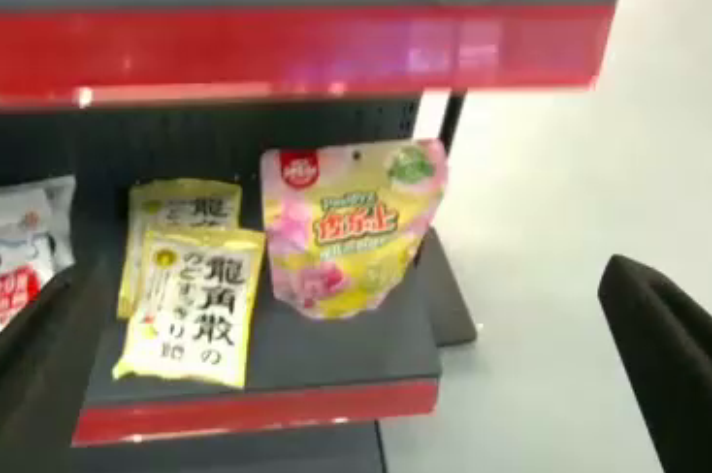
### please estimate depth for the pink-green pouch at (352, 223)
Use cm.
59.1 cm

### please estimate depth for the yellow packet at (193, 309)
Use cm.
65.6 cm

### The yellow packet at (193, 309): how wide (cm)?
11.8 cm

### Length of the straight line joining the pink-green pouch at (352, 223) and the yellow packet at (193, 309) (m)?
0.189 m

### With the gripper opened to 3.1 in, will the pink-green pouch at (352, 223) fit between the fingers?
Nope

